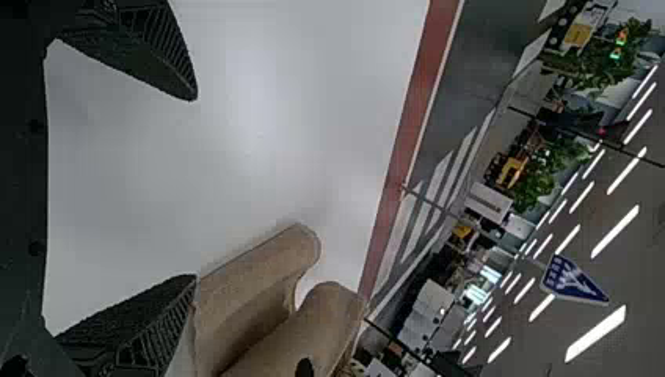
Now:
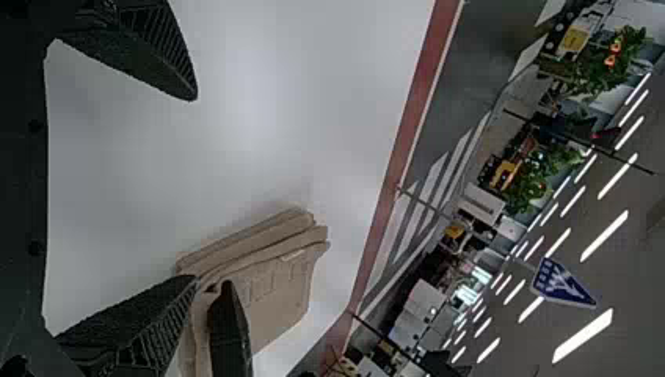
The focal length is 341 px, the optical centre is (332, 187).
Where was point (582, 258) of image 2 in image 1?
[593, 255]
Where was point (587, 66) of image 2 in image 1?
[592, 60]
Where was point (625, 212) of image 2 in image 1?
[635, 207]
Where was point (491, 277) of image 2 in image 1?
[500, 276]
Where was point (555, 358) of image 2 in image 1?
[568, 357]
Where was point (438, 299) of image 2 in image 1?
[447, 299]
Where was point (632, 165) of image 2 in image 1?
[642, 159]
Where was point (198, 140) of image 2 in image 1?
[188, 130]
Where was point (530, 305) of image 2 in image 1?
[541, 303]
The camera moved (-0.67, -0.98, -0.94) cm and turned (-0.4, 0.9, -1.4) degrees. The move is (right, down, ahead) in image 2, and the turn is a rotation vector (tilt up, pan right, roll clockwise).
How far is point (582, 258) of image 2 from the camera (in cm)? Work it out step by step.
Match in image 1: (593, 255)
Lens distortion: small
Without the rotation = (593, 255) rotated by (0.4, -0.9, 1.4) degrees = (583, 258)
Parallax in x = 583 − 582 = 1 px, too small to triangulate
Depth by eye ≈ 514.3 cm
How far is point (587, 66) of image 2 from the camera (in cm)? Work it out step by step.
Match in image 1: (592, 60)
Lens distortion: small
Without the rotation = (592, 60) rotated by (0.4, -0.9, 1.4) degrees = (587, 65)
Parallax in y = 65 − 66 = -1 px, too small to triangulate
Depth by eye ≈ 732.0 cm
